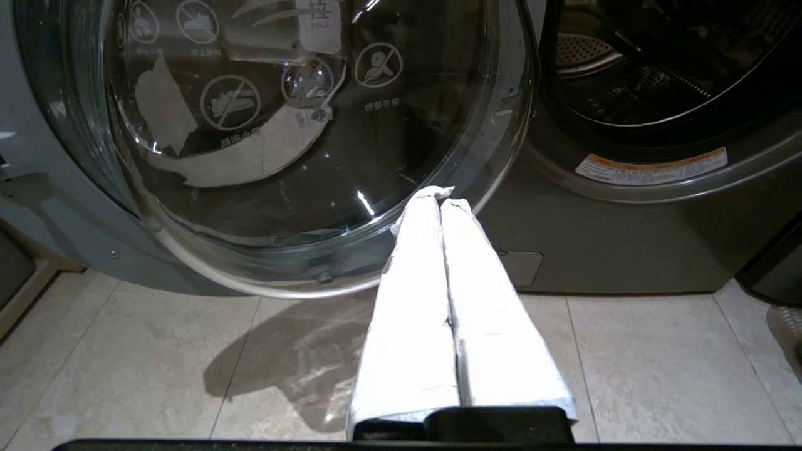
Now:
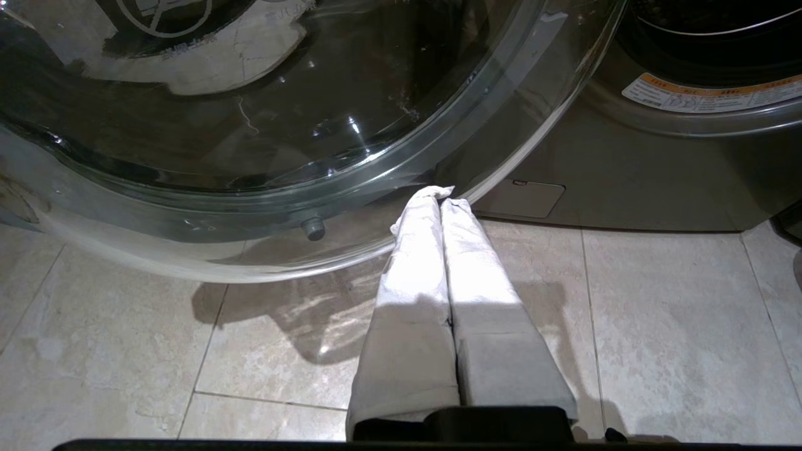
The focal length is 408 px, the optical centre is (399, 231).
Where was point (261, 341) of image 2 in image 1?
[268, 412]
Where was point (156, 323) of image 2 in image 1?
[168, 398]
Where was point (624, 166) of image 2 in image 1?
[591, 232]
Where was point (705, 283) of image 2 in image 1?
[687, 340]
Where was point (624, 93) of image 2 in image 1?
[577, 170]
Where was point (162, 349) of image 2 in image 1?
[173, 423]
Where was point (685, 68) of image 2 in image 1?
[622, 150]
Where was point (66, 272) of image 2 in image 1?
[87, 352]
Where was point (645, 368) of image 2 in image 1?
[641, 425]
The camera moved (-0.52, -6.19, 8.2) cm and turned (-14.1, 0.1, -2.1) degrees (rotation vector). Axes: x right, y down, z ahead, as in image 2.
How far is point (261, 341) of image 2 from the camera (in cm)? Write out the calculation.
In image 1: (268, 412)
Lens distortion: small
Without the rotation = (268, 412) rotated by (14.1, -0.1, 2.1) degrees = (272, 297)
Disparity in y = 297 - 341 = -44 px
Pixels from centre = 297 - 231 = 66 px
Depth = (focal length * move down - pixels from centre * move ahead) / disparity = (408 * (-6.19) - 66 * 8.2) / (-44) = (-2525.52 - 541.2) / (-44) = -3066.72 / (-44) = 69.7 cm
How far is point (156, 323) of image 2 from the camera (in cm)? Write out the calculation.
In image 1: (168, 398)
Lens distortion: small
Without the rotation = (168, 398) rotated by (14.1, -0.1, 2.1) degrees = (178, 282)
Disparity in y = 282 - 323 = -41 px
Pixels from centre = 282 - 231 = 51 px
Depth = (focal length * move down - pixels from centre * move ahead) / disparity = (408 * (-6.19) - 51 * 8.2) / (-41) = (-2525.52 - 418.2) / (-41) = -2943.72 / (-41) = 71.8 cm
